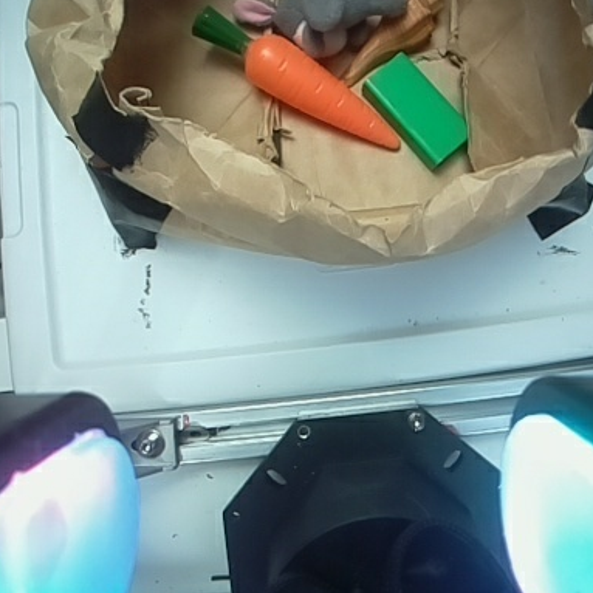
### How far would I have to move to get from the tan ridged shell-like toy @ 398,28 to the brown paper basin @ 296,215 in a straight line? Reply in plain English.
approx 165 mm

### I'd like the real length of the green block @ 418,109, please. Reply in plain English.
62 mm, roughly.

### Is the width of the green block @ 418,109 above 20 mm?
yep

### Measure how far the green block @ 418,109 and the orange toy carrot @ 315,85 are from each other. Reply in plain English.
Approximately 57 mm.

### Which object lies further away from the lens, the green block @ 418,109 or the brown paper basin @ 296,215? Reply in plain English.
The green block is more distant.

